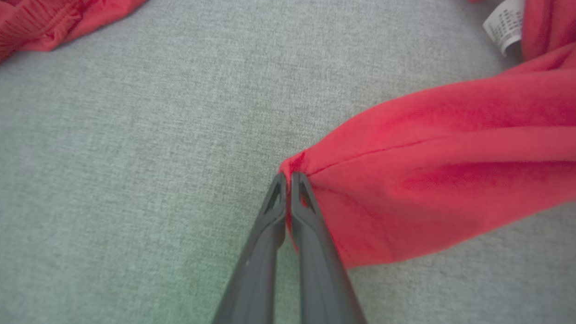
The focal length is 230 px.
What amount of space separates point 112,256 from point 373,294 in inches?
4.79

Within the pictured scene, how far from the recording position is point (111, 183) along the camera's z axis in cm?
10.8

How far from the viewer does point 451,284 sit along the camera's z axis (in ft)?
0.325

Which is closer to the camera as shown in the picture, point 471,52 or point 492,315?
point 492,315

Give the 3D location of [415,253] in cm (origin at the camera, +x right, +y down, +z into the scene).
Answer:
(5.7, 4.1, 9.8)

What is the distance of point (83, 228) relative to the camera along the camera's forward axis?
10.2cm

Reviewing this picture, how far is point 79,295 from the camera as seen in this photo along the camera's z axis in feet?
0.309

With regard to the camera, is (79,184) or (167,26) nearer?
(79,184)

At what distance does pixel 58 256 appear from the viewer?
0.323 feet

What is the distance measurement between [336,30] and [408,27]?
4.7 centimetres

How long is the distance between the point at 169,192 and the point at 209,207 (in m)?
0.022

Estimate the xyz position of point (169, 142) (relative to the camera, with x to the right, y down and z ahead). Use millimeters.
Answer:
(-61, -10, 115)

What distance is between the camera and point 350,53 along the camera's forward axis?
13.3cm

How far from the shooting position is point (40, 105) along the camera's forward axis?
12.1 cm

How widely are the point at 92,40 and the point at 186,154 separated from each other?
0.337 feet

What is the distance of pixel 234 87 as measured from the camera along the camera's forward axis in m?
0.125

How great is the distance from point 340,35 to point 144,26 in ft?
0.396

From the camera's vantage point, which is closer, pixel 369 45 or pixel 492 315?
pixel 492 315

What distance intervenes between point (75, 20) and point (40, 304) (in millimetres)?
156

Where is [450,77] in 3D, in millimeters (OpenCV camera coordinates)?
(94, -49, 131)

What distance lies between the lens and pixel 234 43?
0.134 m
